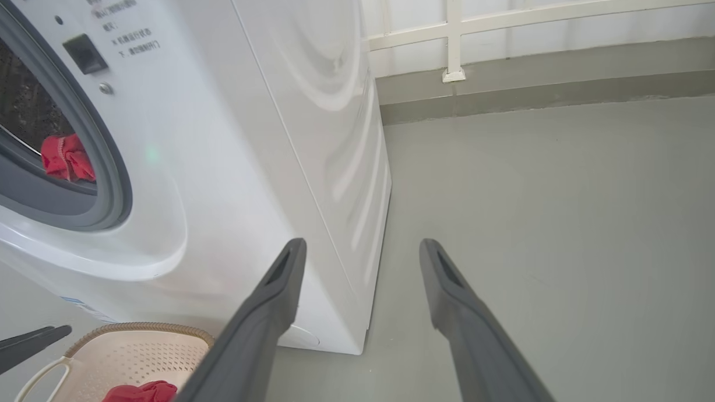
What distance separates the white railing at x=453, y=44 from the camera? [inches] I'd estimate 33 inches.
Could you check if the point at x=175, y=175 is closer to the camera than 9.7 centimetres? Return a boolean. False
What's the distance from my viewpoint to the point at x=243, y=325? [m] 0.06 metres.
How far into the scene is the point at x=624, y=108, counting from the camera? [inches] The point at x=624, y=108 sits about 29 inches away.
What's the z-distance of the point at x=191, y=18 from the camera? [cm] Its depth is about 14 centimetres.
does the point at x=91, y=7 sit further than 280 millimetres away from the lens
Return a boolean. False
